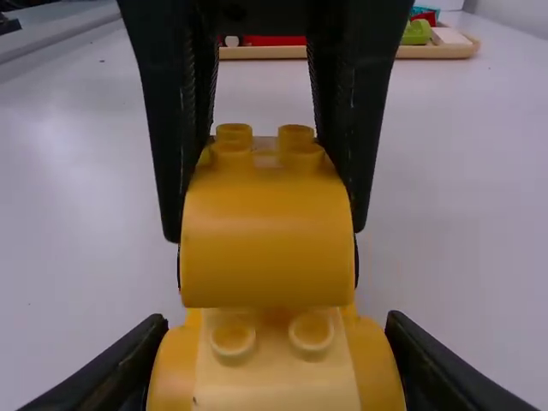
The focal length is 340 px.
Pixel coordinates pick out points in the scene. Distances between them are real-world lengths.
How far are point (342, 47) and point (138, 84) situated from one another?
32.7 centimetres

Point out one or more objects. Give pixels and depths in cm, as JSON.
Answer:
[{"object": "pale-topped yellow studded block", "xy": [274, 380], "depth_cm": 6.6}]

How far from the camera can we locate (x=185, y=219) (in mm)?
64

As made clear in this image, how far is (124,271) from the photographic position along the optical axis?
0.462 ft

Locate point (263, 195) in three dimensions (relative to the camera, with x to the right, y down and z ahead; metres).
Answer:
(-0.002, -0.003, 0.066)

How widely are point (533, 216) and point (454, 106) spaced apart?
143 mm

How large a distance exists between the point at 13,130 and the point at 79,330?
0.218 metres

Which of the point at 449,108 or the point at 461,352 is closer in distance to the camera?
the point at 461,352

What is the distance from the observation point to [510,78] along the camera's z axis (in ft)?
1.073

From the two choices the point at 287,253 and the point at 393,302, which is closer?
the point at 287,253

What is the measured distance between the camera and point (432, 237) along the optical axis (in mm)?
152

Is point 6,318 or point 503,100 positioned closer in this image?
point 6,318

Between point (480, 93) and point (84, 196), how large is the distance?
0.323 m

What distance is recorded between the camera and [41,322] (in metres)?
0.122

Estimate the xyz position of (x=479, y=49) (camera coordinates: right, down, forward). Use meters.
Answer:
(0.260, -0.204, 0.422)

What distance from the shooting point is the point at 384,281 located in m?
0.133

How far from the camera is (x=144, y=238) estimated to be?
15.6cm

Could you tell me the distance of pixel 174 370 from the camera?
70 millimetres
